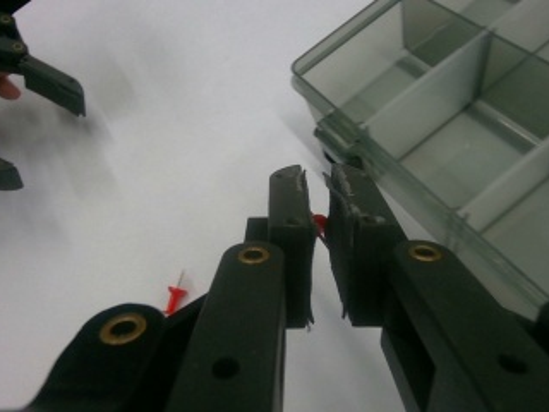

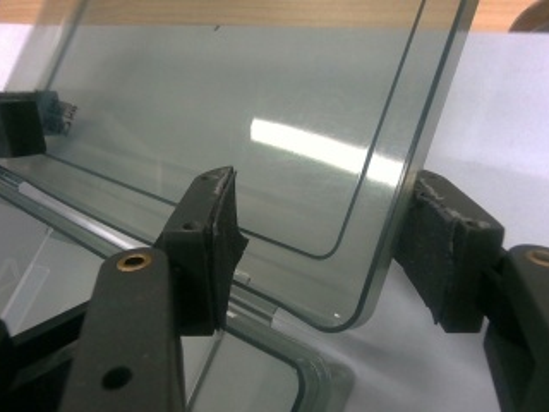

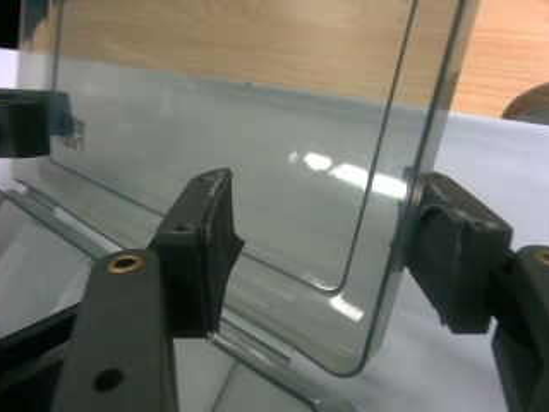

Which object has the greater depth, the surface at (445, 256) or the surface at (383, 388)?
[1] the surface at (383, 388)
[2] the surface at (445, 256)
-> 1
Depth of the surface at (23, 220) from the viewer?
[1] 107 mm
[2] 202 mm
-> 2
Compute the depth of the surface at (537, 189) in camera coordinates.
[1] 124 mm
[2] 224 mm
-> 1
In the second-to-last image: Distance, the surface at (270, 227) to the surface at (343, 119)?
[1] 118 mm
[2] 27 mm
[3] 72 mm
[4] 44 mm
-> 4
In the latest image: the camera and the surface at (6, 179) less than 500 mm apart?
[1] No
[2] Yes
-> 2
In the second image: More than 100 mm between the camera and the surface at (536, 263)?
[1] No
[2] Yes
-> 1
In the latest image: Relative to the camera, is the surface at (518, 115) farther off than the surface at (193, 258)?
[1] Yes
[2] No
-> 1
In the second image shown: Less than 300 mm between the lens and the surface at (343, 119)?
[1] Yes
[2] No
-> 1
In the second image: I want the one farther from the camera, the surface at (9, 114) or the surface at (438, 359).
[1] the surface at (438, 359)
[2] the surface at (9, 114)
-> 2
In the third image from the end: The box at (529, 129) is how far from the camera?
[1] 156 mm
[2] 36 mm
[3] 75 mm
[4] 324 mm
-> 1
